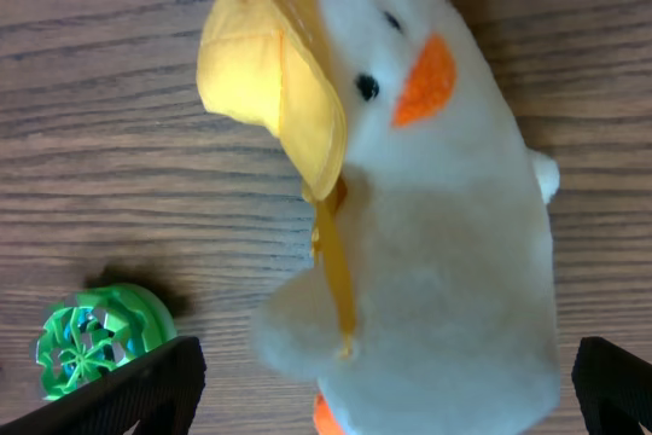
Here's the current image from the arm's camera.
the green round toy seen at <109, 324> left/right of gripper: left
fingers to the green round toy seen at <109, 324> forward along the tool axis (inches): 1.5
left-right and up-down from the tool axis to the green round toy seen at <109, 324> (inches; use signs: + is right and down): -3.9, 0.9
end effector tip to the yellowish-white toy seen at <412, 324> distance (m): 0.017
